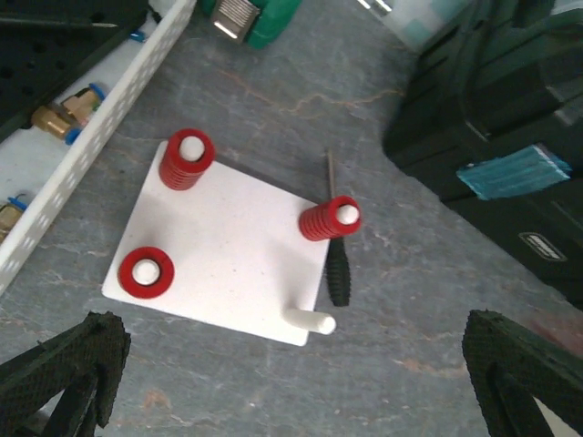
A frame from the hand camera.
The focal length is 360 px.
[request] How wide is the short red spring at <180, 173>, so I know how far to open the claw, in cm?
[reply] 2.8 cm
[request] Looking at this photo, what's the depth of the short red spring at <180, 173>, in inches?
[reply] 9.2 in
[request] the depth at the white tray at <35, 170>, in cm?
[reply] 24.5 cm
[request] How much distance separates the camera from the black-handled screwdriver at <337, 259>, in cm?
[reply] 32.5 cm
